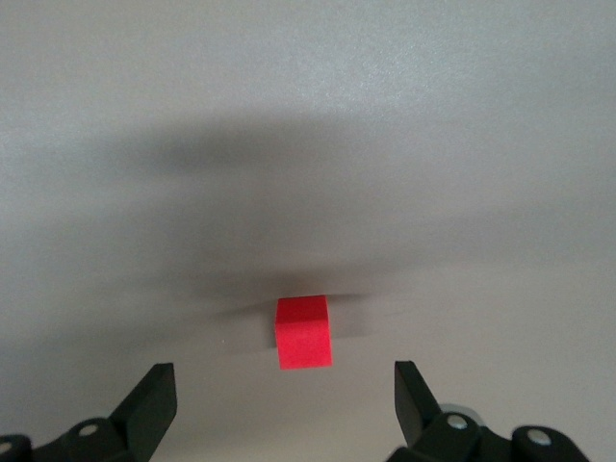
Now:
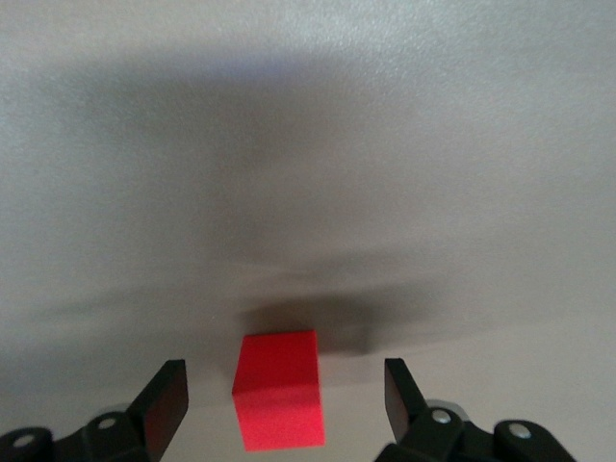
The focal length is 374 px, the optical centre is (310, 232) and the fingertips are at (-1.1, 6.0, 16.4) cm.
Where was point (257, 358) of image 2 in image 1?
[288, 308]
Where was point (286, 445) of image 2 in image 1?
[307, 365]
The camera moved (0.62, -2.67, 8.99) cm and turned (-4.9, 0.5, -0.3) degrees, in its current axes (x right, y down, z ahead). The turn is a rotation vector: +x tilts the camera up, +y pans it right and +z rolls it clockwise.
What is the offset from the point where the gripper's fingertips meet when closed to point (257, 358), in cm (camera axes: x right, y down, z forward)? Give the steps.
Same point in image 1: (288, 308)
Lens distortion: small
Without the rotation = (288, 308) rotated by (4.9, -0.5, 0.3) degrees = (285, 275)
Shift in y = 275 - 358 = -83 px
Pixels from centre = 275 - 232 = 43 px
Depth = (focal length × move down - pixels from centre × move ahead) / shift = (374 × (-2.67) - 43 × 8.99) / (-83) = (-998.58 - 386.57) / (-83) = -1385.15 / (-83) = 16.7 cm
Right of the camera = (x - centre x) × depth / focal length = (257 - 310) × 16.7 / 374 = -2.4 cm
Down from the camera = (y - centre y) × depth / focal length = (358 - 232) × 16.7 / 374 = 5.6 cm
From the fingertips = (right, down, depth) - fingertips = (-2.4, 5.6, 16.7) - (-1.1, 6.0, 16.4) = (-1.3, -0.4, 0.3) cm
Between the fingers? yes
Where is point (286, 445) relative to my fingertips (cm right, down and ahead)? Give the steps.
Same point in image 1: (307, 365)
Lens distortion: small
Without the rotation = (307, 365) rotated by (4.9, -0.5, 0.3) degrees = (303, 330)
Shift in y = 330 - 445 = -115 px
Pixels from centre = 330 - 232 = 98 px
Depth = (focal length × move down - pixels from centre × move ahead) / shift = (374 × (-2.67) - 98 × 8.99) / (-115) = (-998.58 - 881.02) / (-115) = -1879.6 / (-115) = 16.3 cm
Right of the camera = (x - centre x) × depth / focal length = (286 - 310) × 16.3 / 374 = -1.0 cm
Down from the camera = (y - centre y) × depth / focal length = (445 - 232) × 16.3 / 374 = 9.3 cm
From the fingertips = (right, down, depth) - fingertips = (-1.0, 9.3, 16.3) - (-1.1, 6.0, 16.4) = (0.1, 3.3, -0.1) cm
Between the fingers? no
